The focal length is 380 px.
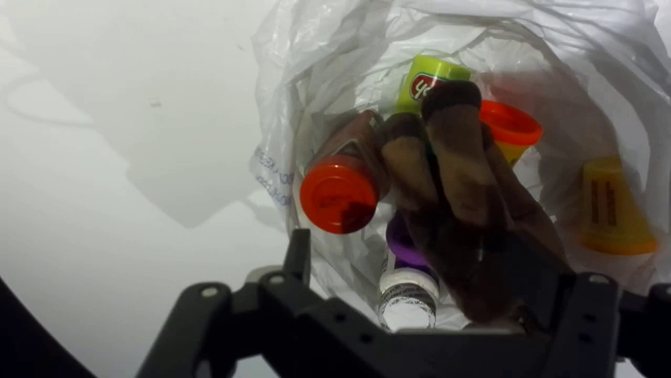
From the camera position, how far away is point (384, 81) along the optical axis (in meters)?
0.267

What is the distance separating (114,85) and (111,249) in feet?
0.634

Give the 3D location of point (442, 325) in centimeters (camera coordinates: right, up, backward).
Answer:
(9.4, -11.9, -34.4)

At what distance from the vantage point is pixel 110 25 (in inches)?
12.34

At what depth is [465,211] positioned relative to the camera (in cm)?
17.4

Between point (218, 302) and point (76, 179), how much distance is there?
377 mm

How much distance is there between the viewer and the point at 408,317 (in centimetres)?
26.9

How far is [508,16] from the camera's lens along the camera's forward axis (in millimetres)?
204

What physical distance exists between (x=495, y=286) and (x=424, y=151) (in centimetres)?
7.8

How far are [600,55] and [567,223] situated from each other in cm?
13.3

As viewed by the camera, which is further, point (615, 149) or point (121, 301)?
point (121, 301)

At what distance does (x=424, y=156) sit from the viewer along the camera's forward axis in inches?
8.13

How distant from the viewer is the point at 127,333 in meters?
0.495

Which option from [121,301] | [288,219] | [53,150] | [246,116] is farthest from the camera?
[121,301]

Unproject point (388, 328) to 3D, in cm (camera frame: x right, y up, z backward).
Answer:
(3.7, -9.9, -27.8)

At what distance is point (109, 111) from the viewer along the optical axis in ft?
1.148

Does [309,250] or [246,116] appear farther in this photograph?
[246,116]

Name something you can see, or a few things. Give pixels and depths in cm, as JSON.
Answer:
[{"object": "yellow tub", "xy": [608, 205], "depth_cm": 25.0}, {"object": "red-lidded tub", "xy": [338, 196], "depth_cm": 21.1}, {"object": "purple lid", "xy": [403, 249], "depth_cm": 26.9}, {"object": "lime-green tub", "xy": [430, 74], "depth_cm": 24.2}, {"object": "small white-grey bottle", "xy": [409, 310], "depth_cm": 26.7}, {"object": "orange-lidded tub", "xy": [511, 123], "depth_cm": 24.9}]
